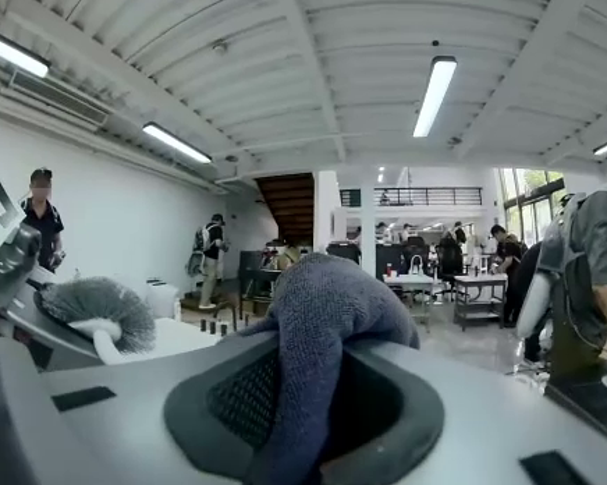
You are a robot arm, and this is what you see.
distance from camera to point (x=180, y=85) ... 1.745 m
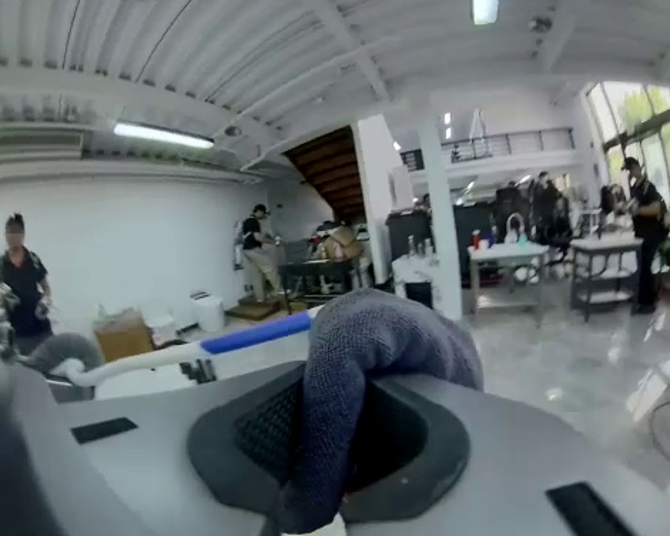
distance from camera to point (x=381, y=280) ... 2.915 m
